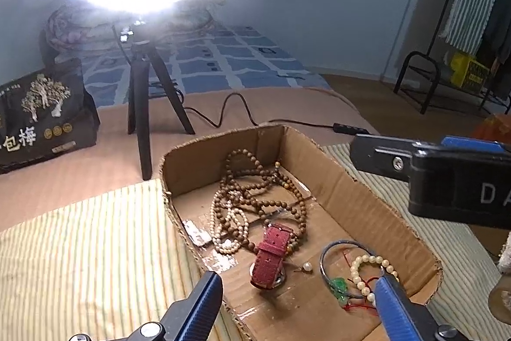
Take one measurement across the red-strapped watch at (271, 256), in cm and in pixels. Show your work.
Physical size ~ 2.0 cm
Opposite edges: (257, 253), (282, 259)
Size in the image = sqrt((282 - 257)**2 + (259 - 253)**2) = 26 px
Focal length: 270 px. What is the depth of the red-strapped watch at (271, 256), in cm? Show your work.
Distance from the camera = focal length * physical size / size in the image = 270 * 2.0 / 26 = 20.8 cm
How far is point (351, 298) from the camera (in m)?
0.24
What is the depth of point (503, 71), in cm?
159.8
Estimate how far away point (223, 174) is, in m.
0.32
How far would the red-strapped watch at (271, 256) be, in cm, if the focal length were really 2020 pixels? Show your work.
Distance from the camera = focal length * physical size / size in the image = 2020 * 2.0 / 26 = 155.4 cm
